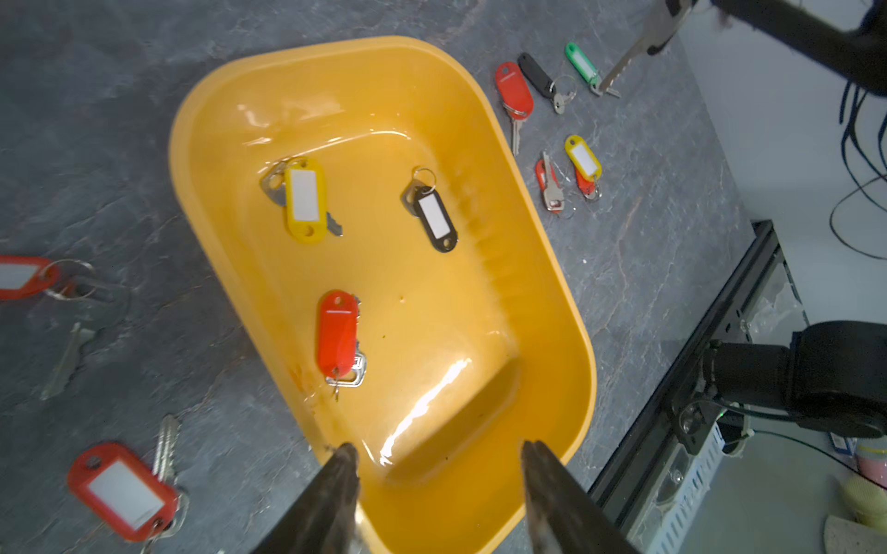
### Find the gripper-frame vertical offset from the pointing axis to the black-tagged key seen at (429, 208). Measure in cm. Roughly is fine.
3 cm up

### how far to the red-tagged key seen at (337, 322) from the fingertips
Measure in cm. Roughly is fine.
12 cm

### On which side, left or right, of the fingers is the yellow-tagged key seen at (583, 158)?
Right

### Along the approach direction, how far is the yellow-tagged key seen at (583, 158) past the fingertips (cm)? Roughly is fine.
27 cm

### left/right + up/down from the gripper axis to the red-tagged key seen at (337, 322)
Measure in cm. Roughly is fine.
6 cm left and 2 cm down

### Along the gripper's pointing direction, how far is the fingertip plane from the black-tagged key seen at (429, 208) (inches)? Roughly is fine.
6 in

